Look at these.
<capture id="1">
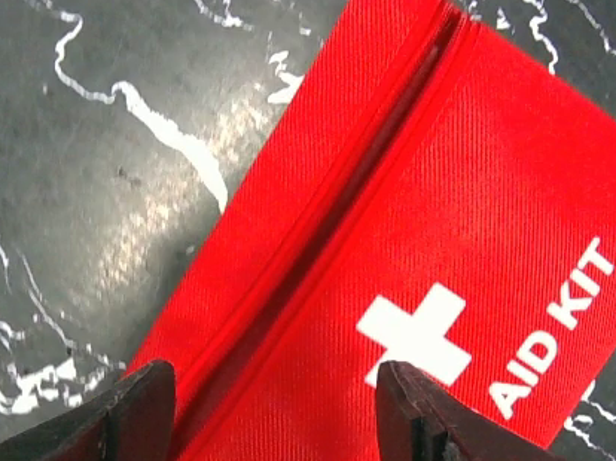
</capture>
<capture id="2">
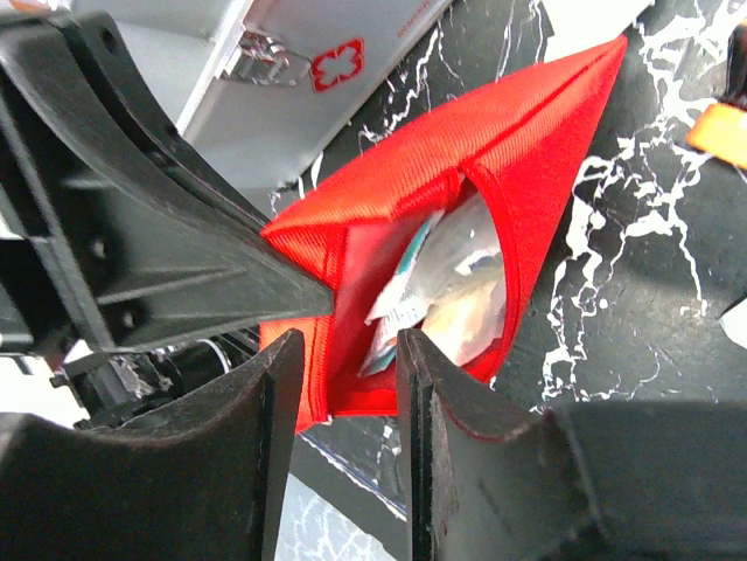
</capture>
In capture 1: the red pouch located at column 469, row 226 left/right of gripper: right
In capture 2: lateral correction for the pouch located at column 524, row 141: right
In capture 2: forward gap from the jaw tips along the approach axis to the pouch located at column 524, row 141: 3.1 cm
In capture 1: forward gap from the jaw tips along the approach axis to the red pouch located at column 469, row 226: 4.2 cm
